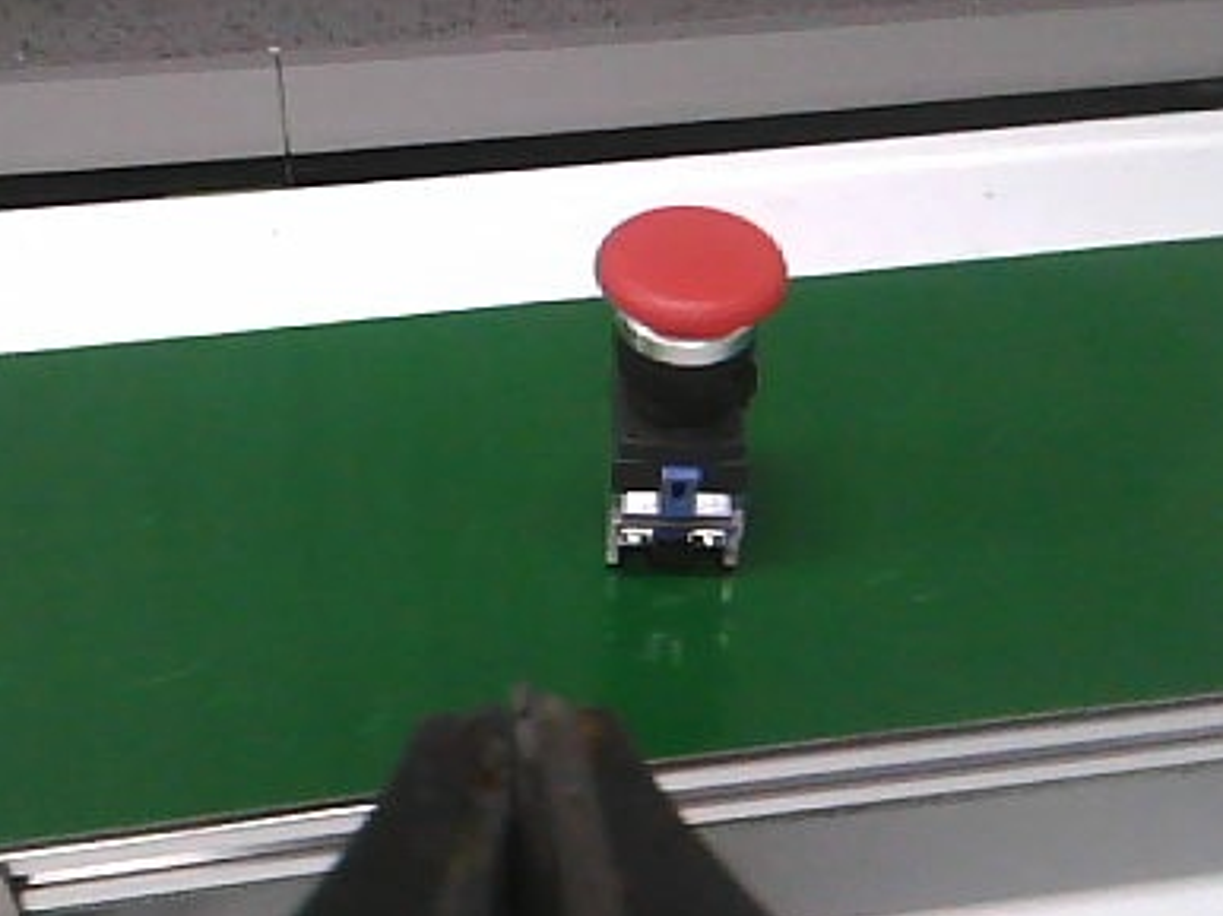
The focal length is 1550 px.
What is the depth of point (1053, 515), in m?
0.357
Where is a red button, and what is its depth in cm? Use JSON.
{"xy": [695, 274], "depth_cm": 30.3}
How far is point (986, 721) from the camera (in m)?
0.317
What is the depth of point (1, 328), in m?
0.516
